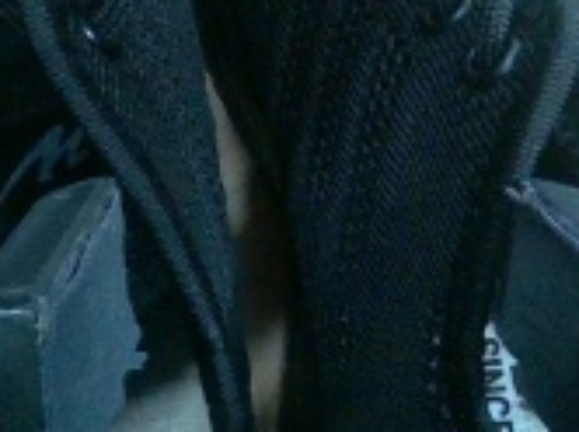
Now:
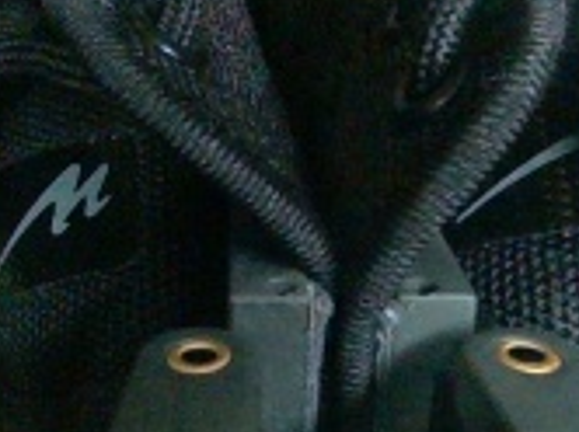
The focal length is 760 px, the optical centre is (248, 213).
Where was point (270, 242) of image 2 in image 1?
moved
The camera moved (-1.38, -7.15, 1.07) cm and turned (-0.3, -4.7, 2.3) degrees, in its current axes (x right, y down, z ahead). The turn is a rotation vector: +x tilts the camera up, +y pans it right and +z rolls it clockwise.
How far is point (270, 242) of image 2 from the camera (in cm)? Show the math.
In image 1: it moved, so can't triangulate
Estimated depth ≈ 8.8 cm
